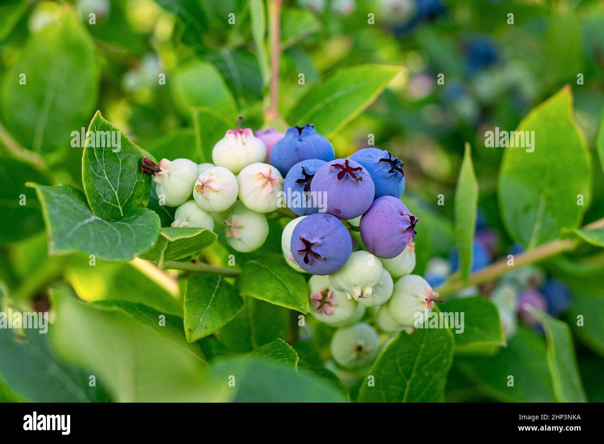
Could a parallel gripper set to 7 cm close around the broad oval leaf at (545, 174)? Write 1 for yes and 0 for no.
1

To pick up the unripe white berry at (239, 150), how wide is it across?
about 1.3 cm

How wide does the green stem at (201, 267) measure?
about 0.3 cm

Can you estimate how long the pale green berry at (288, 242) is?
about 1.2 cm

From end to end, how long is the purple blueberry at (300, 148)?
about 1.5 cm

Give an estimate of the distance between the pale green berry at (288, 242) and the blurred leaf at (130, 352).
about 5.6 cm

